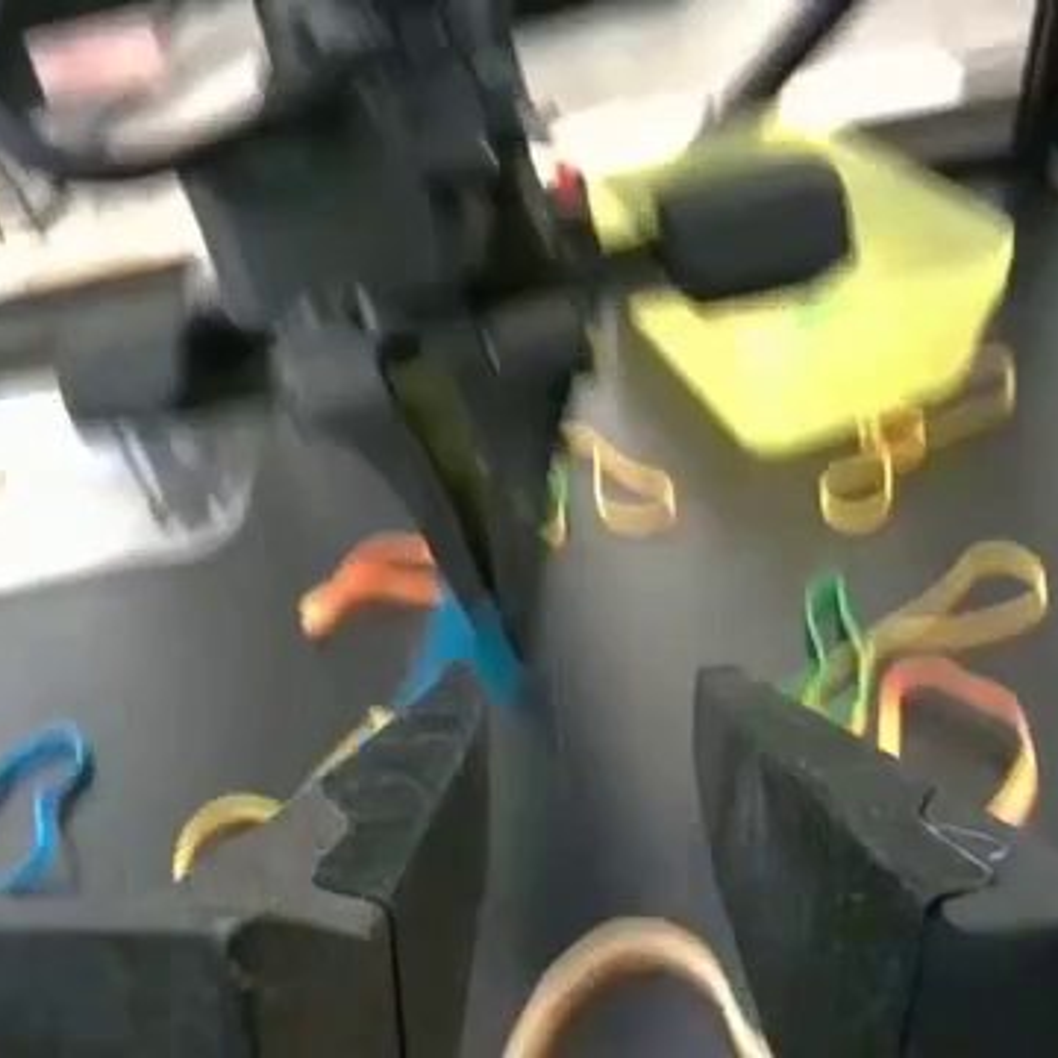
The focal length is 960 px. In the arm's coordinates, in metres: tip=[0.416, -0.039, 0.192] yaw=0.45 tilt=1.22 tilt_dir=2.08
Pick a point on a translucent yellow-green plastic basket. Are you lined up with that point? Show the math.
Translucent yellow-green plastic basket: at (836, 351)
Going straight down, the gripper lands: below the image
Error right in the image ≈ 0.101 m
Error up in the image ≈ 0.268 m
Image right, in the arm's axes = (cos(yaw), sin(yaw)) = (cos(0.45), sin(0.45)) = (0.900, 0.435)
Image up, in the arm's axes = (-sin(yaw), cos(yaw)) = (-0.435, 0.900)
Move = error right × image right + error up × image up = 0.101 × (0.900, 0.435) + 0.268 × (-0.435, 0.900) = (-0.026, 0.285) m
Goal = tip + move = (0.416, -0.039) + (-0.026, 0.285) = (0.390, 0.246) m
Distance to move = √((-0.026)² + 0.285²) = 0.286 m
Lined up (within 0.02 m)? 0.286 ≥ 0.02, so no
